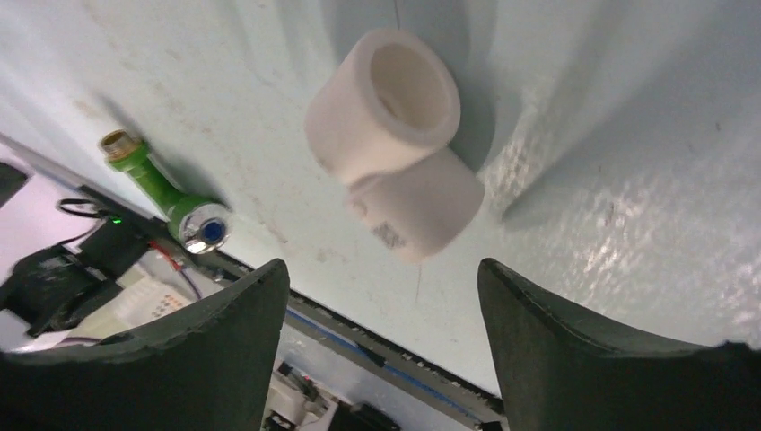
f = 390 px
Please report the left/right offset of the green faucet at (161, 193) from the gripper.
16.6 cm left
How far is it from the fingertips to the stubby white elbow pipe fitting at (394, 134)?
About 6.9 cm
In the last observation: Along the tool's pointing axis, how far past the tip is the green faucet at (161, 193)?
About 11.5 cm
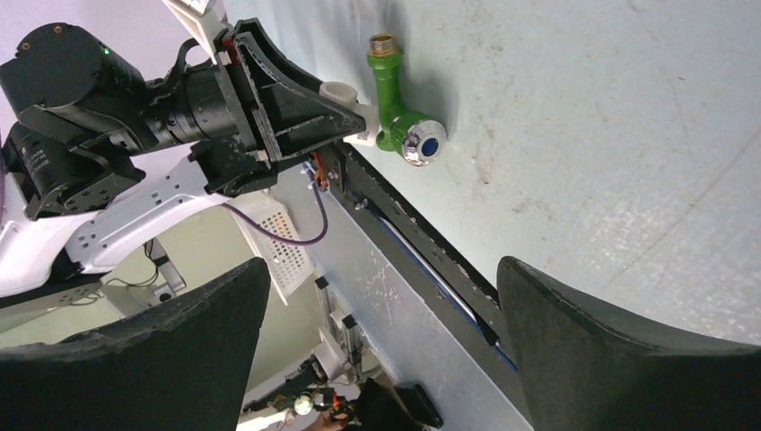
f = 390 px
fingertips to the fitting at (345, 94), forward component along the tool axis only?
About 22.5 cm
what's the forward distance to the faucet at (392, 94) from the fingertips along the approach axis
About 19.7 cm
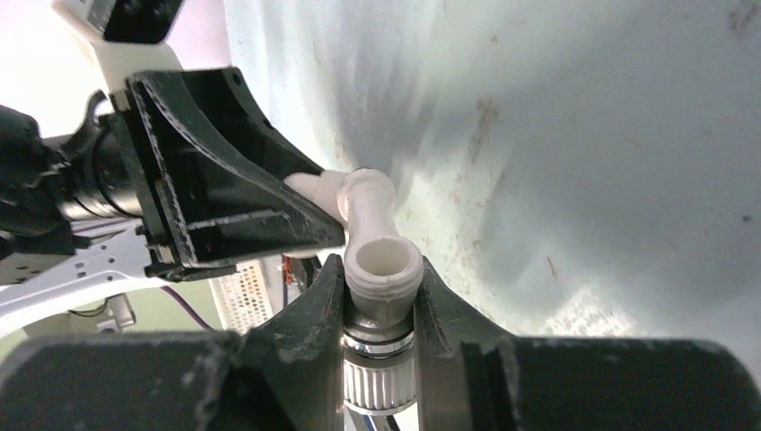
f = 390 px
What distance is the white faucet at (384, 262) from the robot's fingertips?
About 3.2 cm
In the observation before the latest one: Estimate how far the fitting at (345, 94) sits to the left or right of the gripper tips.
3.3 cm left
